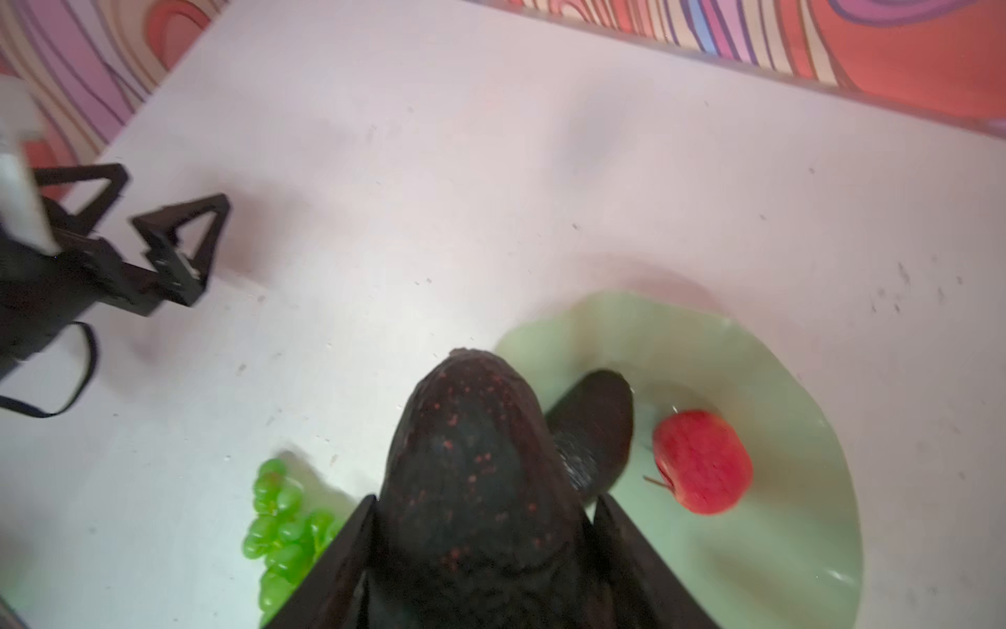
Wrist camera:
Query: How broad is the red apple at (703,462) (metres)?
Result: approx. 0.051 metres
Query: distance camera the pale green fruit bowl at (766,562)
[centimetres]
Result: approx. 21.5 centimetres
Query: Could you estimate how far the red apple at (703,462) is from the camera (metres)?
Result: approx. 0.219 metres
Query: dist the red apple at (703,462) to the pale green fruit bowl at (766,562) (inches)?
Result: approx. 2.6 inches
